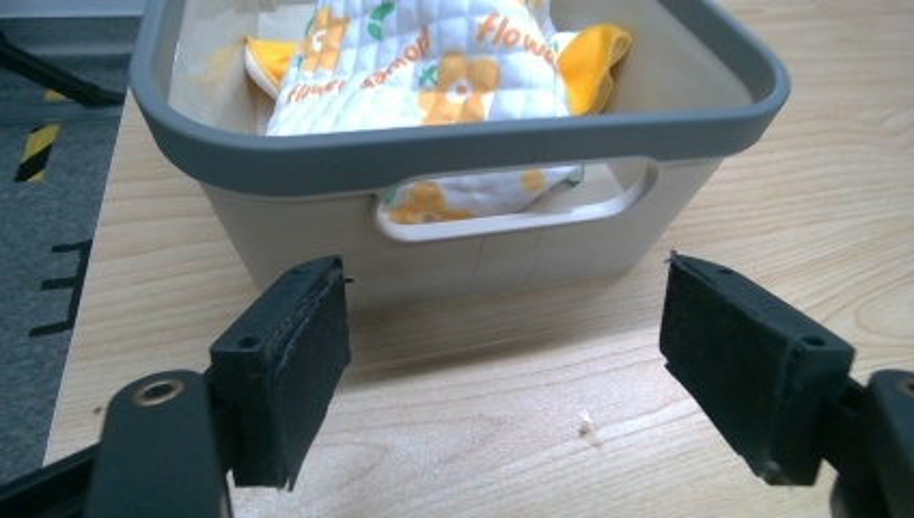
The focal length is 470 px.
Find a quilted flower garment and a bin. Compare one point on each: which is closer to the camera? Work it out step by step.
Quilted flower garment: pixel (404, 63), depth ~ 16.2 cm
Bin: pixel (294, 188), depth ~ 11.3 cm
Comparison: 11.3 < 16.2
Closer to the camera: bin
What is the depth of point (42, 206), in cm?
91.1
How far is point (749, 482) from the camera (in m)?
0.159
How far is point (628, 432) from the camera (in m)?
0.165
